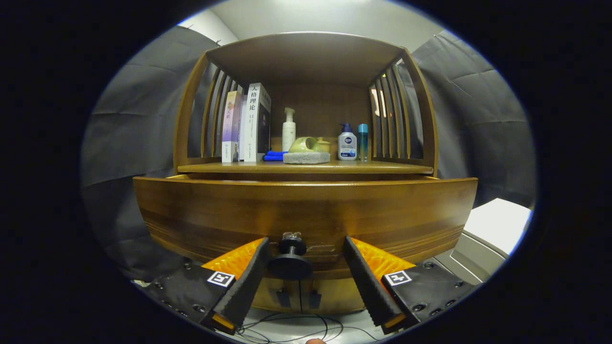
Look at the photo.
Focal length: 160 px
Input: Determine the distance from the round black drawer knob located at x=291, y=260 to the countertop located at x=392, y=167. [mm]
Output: 238
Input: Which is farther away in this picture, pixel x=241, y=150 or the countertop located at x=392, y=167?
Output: pixel x=241, y=150
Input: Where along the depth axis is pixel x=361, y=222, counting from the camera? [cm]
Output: 14.1
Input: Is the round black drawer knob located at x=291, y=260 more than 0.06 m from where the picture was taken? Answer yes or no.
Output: Yes.
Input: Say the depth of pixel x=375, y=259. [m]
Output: 0.097
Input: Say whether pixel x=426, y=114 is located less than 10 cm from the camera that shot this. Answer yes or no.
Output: No.
